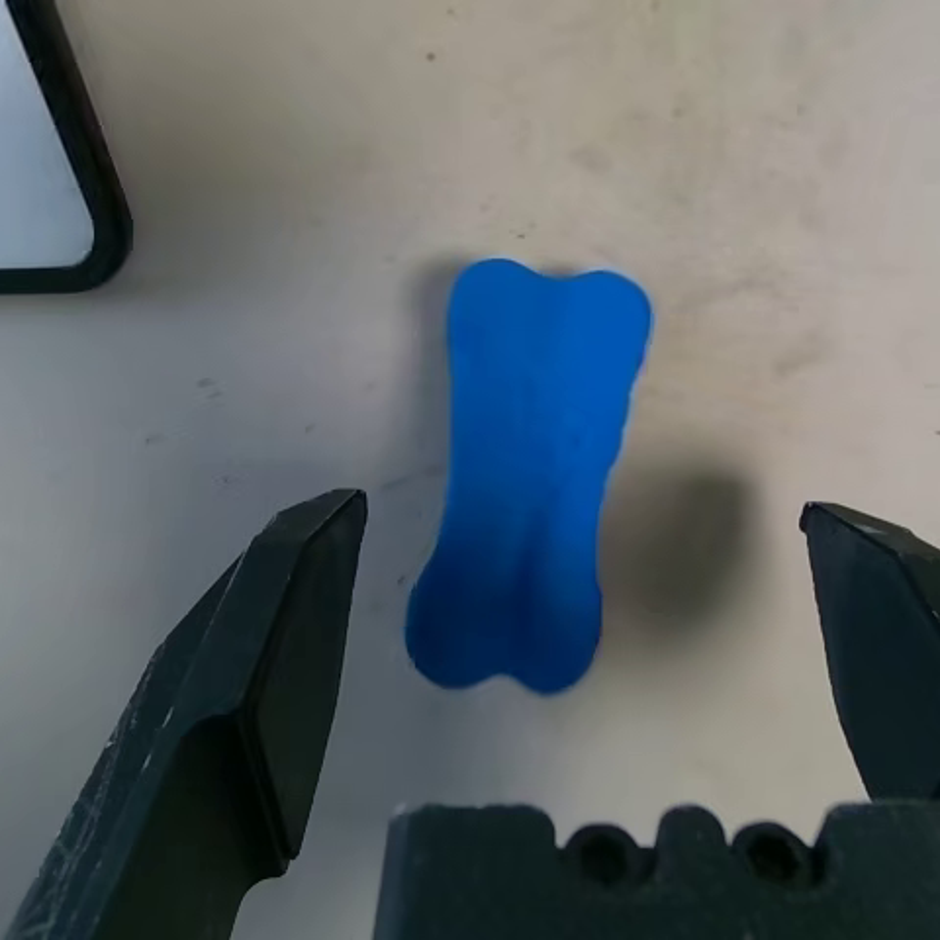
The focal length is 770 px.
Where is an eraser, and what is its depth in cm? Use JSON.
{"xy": [527, 474], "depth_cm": 13.3}
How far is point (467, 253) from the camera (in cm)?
14.3
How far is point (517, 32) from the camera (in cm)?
13.9
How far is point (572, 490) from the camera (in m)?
0.13
